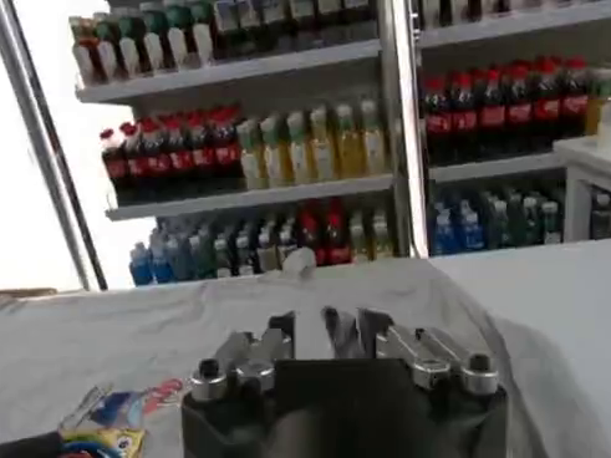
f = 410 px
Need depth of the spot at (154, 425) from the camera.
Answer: 27.1 centimetres
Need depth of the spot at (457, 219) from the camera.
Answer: 120.3 centimetres
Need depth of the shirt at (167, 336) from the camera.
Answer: 37.8 centimetres
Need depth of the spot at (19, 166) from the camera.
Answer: 203.2 centimetres
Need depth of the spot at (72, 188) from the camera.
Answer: 120.4 centimetres
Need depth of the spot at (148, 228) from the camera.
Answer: 202.9 centimetres
